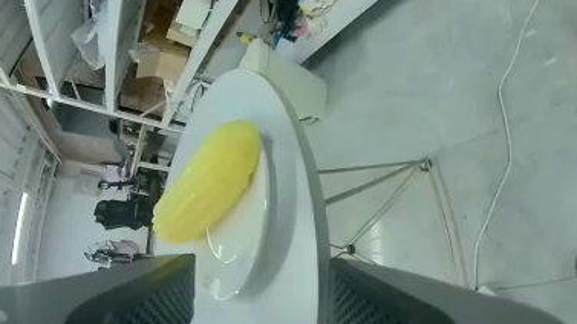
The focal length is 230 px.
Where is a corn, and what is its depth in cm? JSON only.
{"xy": [216, 178], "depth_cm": 14.4}
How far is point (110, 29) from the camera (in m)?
0.818
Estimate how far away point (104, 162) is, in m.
3.577
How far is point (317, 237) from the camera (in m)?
0.105
